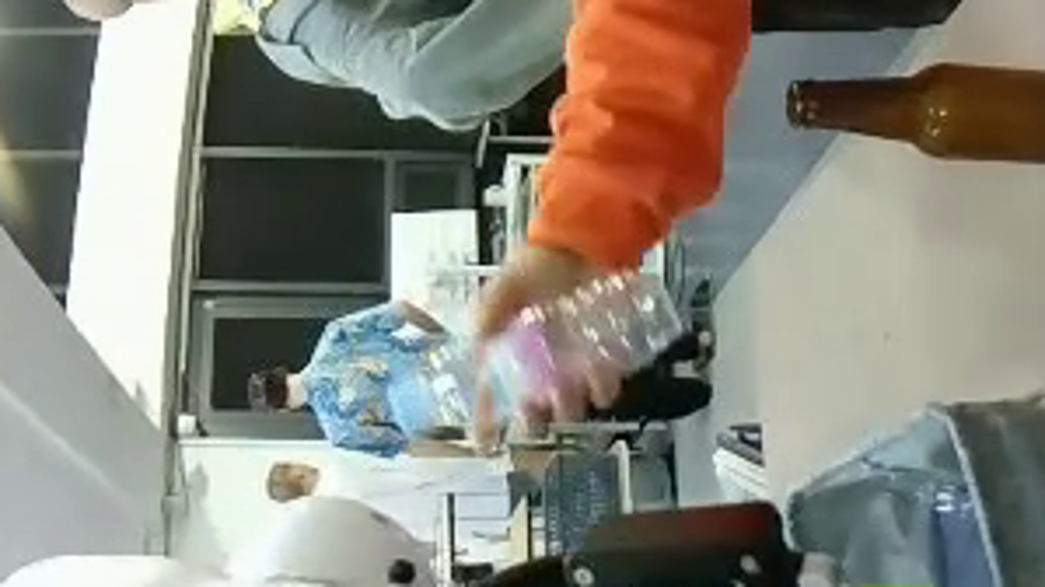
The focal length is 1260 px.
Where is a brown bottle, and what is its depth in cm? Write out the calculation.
Position in the image: (955, 110)
Endpoints: (952, 159), (956, 65)
Apparent size = sqrt((956 - 952)^2 + (159 - 65)^2) = 94 px
Actual size ≈ 5.2 cm
Depth = focal length * actual size / apparent size = 1260 * 5.2 / 94 = 69.7 cm
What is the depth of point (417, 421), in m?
4.128
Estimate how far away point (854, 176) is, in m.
1.108
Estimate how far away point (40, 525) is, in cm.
390.7
